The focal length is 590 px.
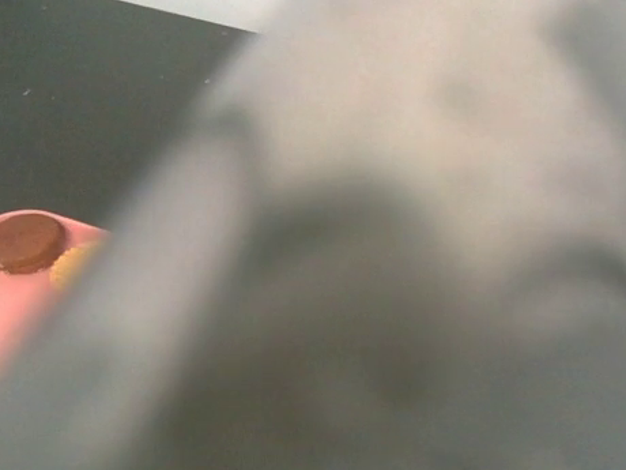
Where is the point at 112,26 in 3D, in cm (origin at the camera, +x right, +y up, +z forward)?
(-21.0, 22.0, 64.3)

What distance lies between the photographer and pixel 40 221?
40.6cm

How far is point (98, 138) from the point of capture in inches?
19.66

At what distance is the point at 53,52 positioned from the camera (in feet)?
1.98

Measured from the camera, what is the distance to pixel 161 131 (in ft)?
1.66

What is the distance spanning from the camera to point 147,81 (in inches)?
22.23

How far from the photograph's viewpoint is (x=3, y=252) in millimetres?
386

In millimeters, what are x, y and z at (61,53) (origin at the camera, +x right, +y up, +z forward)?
(-244, 178, 601)

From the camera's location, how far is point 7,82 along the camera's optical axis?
562 mm

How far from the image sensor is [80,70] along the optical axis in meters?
0.58

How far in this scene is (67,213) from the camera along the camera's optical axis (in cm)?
43.7

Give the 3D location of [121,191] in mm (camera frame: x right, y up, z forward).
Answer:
(-140, 32, 452)
